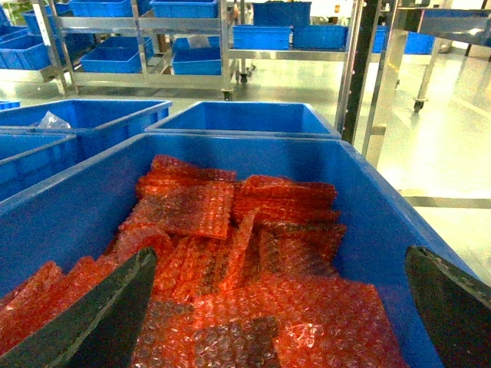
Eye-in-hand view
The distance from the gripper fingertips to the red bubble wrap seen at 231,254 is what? 0.241 m.
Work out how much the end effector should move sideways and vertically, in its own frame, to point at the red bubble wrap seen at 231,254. 0.032 m to the left / 0.158 m down.
